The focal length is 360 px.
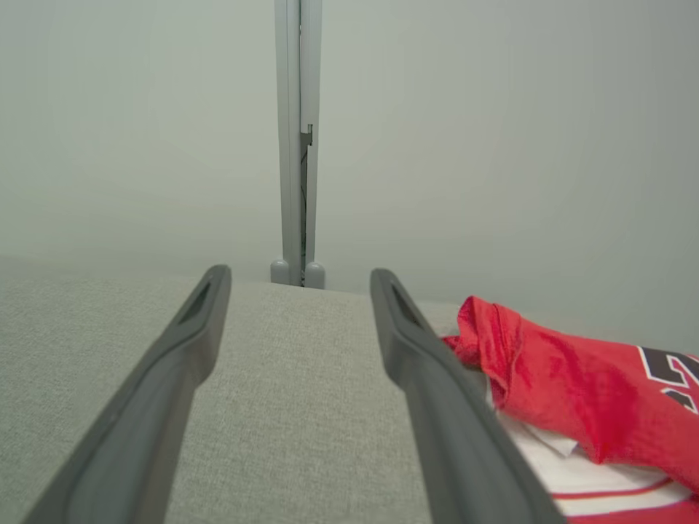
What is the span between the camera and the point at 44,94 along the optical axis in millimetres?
582

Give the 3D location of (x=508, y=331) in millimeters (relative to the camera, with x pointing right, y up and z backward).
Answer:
(124, -55, -297)

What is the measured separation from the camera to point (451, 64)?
20.32 inches

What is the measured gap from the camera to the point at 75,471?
0.049 m

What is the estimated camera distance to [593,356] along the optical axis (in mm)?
271

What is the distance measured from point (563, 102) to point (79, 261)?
0.984 m

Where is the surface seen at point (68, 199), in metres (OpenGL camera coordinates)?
(-0.598, 0.135, -0.683)

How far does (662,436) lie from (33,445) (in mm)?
388

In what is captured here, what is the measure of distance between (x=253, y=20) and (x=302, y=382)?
1.716 feet

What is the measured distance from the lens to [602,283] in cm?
64.7

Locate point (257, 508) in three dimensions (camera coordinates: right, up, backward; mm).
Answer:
(-51, -136, -190)

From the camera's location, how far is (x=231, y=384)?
26.1 centimetres

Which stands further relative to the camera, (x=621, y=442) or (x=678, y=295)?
(x=678, y=295)

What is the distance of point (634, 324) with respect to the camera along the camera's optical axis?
677 mm

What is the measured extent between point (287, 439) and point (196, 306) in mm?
175

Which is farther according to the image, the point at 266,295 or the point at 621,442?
the point at 266,295

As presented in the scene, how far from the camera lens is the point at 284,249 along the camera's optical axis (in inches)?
27.07

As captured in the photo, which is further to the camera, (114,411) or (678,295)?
(678,295)

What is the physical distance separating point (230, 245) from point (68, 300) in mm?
365

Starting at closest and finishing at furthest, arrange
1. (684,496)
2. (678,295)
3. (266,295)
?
1. (684,496)
2. (266,295)
3. (678,295)

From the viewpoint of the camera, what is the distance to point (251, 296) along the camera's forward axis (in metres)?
0.384

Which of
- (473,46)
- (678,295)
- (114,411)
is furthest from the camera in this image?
(678,295)

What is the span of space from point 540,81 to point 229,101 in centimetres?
46.3
